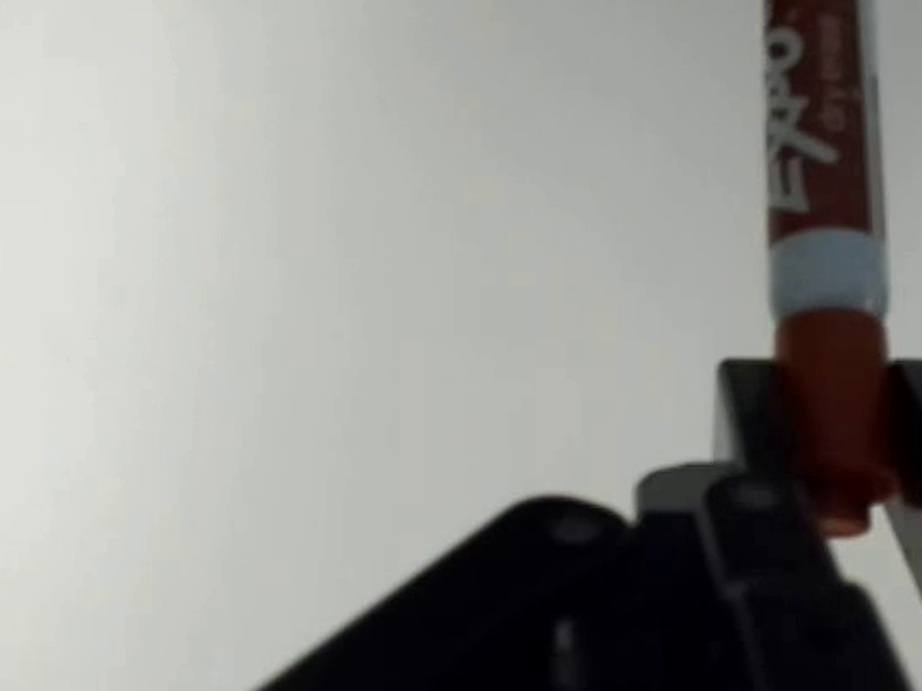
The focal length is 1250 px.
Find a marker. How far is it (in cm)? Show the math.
Pixel: (818, 53)
Endpoints: (764, 167), (879, 161)
Apparent span = sqrt((879 - 764)^2 + (167 - 161)^2) = 115 px
Physical span ≈ 1.6 cm
Distance from the camera = focal length * physical span / apparent span = 1250 * 1.6 / 115 = 17.4 cm
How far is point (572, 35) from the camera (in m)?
0.34
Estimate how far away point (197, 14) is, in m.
0.32
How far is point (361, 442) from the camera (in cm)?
39.0
